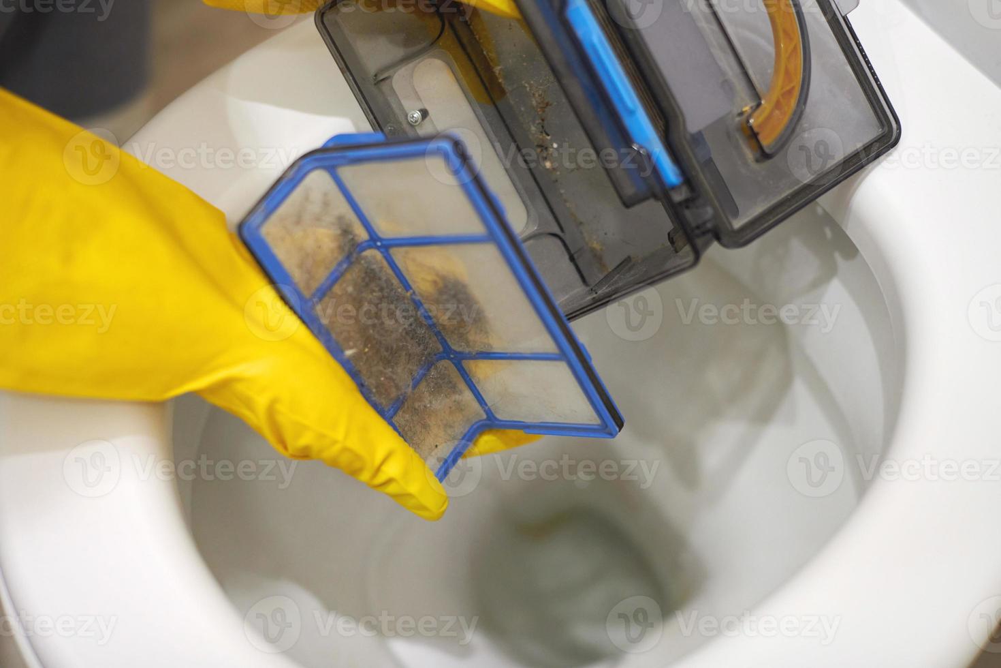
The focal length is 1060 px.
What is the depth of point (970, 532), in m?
0.28
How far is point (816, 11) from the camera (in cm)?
32.4
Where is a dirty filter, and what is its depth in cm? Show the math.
Location: (423, 296)
Edges: (294, 164), (613, 435)
Span in the image = √((613 - 294)² + (435 - 164)²) = 419 px
Real span ≈ 12.5 cm
Distance = focal length × real span / span in the image = 1060 × 12.5 / 419 = 31.6 cm
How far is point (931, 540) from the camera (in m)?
0.28
